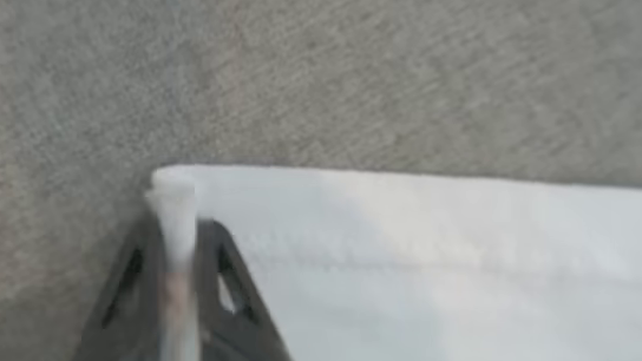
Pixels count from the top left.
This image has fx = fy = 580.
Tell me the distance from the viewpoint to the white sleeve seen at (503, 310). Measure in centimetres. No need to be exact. 11 cm
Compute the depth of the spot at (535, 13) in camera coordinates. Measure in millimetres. 118 mm
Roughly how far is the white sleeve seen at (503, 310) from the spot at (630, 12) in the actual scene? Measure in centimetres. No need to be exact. 6 cm
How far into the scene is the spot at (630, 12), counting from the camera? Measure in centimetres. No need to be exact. 13 cm
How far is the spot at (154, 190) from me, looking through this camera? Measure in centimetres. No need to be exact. 10 cm
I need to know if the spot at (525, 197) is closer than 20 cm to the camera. Yes
